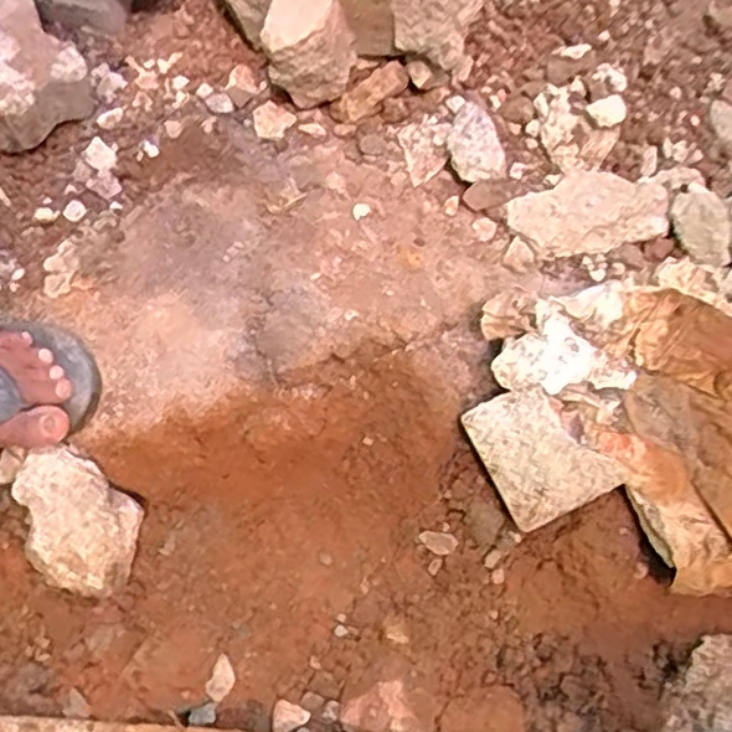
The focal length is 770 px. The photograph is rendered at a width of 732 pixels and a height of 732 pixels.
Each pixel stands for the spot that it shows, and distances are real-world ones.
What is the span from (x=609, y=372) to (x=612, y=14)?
0.383 m

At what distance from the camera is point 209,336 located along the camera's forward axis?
63.9 cm

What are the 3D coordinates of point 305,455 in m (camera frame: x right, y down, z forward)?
(-0.051, 0.076, 0.653)

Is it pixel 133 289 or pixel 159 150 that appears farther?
pixel 159 150

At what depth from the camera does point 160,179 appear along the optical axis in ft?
2.422

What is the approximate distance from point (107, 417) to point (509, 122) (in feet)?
1.530

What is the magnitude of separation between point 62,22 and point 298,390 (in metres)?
0.538

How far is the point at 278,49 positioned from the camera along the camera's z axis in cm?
69.4

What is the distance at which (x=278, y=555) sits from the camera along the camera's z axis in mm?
672

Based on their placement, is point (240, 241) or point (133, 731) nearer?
point (133, 731)

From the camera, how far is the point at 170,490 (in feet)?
2.169

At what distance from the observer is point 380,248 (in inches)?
27.26

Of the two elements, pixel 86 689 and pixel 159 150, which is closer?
pixel 86 689

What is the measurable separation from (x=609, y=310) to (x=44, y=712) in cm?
55.6

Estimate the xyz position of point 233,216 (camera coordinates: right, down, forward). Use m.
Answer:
(-0.121, -0.137, 0.710)

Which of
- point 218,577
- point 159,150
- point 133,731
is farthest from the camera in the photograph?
point 159,150

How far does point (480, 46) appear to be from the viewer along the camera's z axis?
787 millimetres

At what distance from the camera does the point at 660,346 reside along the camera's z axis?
0.664 m

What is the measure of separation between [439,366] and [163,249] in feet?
0.895

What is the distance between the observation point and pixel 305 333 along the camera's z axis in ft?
2.064

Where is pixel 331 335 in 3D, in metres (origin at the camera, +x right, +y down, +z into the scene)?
(-0.028, -0.025, 0.629)

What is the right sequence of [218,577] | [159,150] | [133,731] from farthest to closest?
[159,150] > [218,577] > [133,731]

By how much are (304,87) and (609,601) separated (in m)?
0.532
